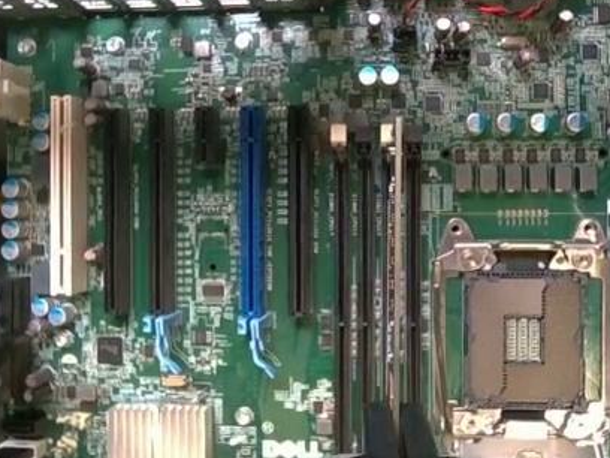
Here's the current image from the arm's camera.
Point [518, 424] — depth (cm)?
The camera is 24.4 cm from point [518, 424].
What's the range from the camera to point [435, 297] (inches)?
Roughly 9.9 in.
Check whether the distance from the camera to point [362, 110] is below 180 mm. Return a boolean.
false
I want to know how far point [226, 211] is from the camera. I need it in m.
About 0.265 m from the camera.
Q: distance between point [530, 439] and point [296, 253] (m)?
Around 0.124 m, point to point.
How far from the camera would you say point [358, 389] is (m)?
Somewhere near 0.258 m.
